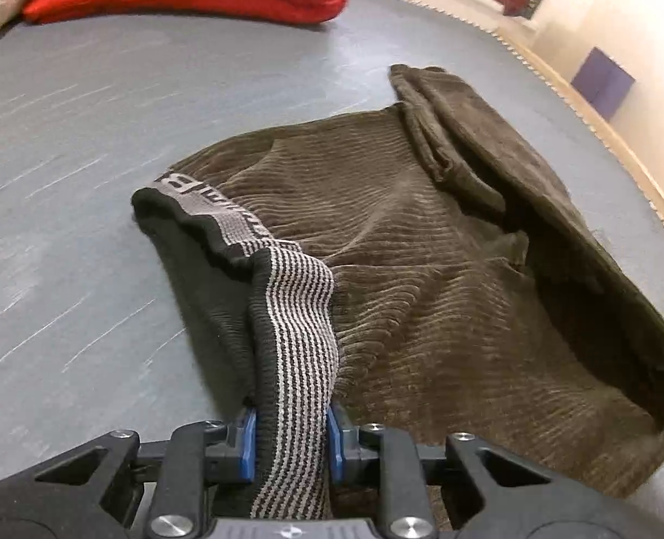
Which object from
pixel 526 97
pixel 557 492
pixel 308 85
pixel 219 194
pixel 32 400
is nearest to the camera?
pixel 557 492

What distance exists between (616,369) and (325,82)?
50.5 cm

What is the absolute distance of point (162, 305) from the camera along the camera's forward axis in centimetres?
26.6

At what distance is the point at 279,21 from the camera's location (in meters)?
0.670

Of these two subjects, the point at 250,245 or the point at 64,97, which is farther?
the point at 64,97

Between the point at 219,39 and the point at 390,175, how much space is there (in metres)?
0.396

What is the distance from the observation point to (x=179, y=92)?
0.432 meters

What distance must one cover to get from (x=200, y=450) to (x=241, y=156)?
0.912 feet

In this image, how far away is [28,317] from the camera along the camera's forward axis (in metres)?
0.223

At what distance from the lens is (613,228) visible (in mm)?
626

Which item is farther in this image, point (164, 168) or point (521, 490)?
point (164, 168)

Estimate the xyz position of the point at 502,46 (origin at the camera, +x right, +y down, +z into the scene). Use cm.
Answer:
(59.6, -78.1, 119.5)

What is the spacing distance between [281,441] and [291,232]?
167 millimetres

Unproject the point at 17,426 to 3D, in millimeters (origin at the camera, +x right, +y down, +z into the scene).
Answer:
(-186, 89, 180)

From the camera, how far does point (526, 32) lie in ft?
4.167

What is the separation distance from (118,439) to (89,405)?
16.0cm

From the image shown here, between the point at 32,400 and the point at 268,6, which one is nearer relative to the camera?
the point at 32,400

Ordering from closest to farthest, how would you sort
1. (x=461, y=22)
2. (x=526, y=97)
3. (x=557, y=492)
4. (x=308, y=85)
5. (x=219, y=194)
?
(x=557, y=492) → (x=219, y=194) → (x=308, y=85) → (x=526, y=97) → (x=461, y=22)

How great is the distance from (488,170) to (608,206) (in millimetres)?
479

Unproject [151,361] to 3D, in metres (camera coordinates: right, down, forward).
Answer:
(-0.113, 0.057, 0.239)

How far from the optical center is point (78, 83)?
39.4cm

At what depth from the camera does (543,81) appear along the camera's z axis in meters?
1.107

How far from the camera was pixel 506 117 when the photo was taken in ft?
2.376
